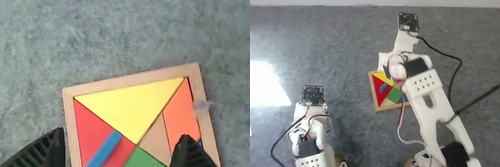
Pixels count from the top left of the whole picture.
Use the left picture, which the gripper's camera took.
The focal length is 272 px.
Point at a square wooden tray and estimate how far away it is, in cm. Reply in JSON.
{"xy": [72, 147], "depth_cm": 25.4}
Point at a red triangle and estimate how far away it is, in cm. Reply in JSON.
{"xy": [88, 131], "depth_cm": 25.0}
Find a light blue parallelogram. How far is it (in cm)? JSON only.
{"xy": [103, 152], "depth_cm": 24.1}
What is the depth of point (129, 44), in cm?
25.3
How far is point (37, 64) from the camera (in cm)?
27.5
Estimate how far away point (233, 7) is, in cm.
23.4
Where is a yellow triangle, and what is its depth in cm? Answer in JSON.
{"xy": [131, 106], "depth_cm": 24.1}
